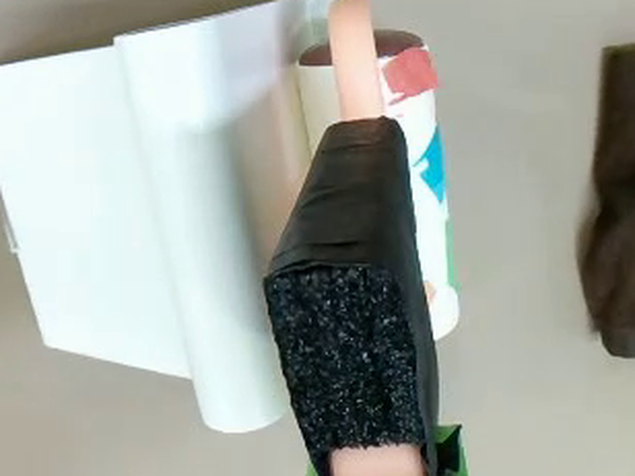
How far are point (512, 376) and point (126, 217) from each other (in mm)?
231

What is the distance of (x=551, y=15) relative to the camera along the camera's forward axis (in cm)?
31.1

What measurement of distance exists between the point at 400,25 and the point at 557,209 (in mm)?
122

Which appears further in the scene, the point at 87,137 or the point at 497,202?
the point at 497,202

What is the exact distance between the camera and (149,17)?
249 mm

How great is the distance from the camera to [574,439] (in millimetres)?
400

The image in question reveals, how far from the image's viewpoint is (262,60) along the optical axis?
18.2 centimetres

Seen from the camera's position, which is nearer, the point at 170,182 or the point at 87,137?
the point at 170,182

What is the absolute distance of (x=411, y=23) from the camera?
0.287m

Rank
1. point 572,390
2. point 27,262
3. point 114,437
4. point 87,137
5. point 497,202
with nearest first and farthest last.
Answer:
point 87,137 → point 27,262 → point 114,437 → point 497,202 → point 572,390

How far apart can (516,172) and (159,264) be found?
7.22 inches

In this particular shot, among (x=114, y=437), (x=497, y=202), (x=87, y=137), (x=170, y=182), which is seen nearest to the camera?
(x=170, y=182)

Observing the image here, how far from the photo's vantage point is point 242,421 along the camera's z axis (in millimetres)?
201

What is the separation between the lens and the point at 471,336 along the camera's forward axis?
34.6 centimetres

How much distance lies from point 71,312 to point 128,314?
3.2cm

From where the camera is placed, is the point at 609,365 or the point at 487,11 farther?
the point at 609,365

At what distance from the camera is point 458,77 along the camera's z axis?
302mm

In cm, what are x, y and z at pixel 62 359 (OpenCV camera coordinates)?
(-9.9, 4.6, 27.4)

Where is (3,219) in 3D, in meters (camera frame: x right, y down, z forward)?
(-0.112, -0.008, 0.250)

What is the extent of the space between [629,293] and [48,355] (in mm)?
273

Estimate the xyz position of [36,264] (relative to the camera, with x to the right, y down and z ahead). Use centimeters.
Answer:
(-9.9, 0.8, 25.0)

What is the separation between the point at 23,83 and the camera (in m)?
0.218

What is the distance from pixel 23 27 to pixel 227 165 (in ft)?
0.360
